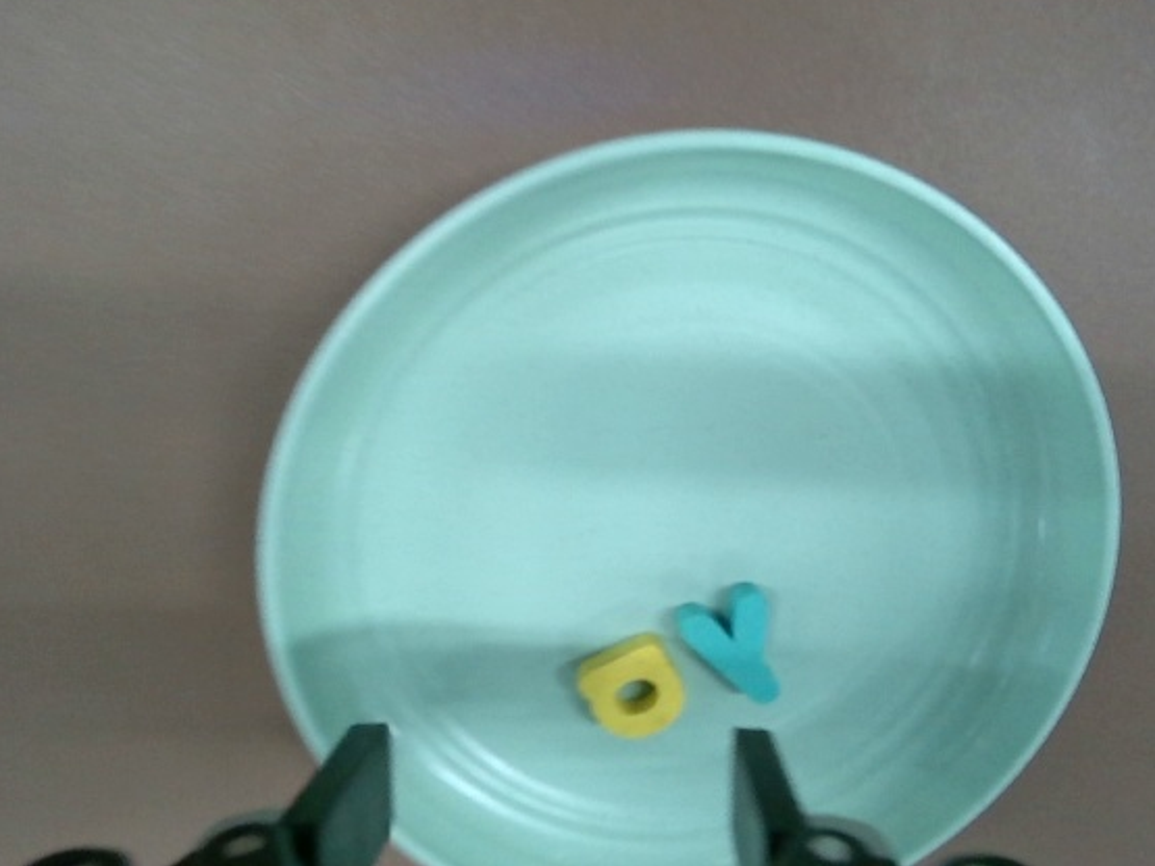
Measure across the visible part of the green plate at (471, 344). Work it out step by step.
Real span ≈ 19.6 cm
Edges: (276, 672), (1097, 384)
Span in the image = sqrt((1097 - 276)^2 + (672 - 384)^2) = 870 px
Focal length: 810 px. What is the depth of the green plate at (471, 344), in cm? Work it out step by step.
Distance = focal length * real span / span in the image = 810 * 19.6 / 870 = 18.2 cm
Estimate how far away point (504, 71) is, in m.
0.176
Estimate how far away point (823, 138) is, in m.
0.186
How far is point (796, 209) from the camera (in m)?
0.175
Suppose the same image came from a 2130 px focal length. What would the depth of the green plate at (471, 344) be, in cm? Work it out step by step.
Distance = focal length * real span / span in the image = 2130 * 19.6 / 870 = 48.0 cm
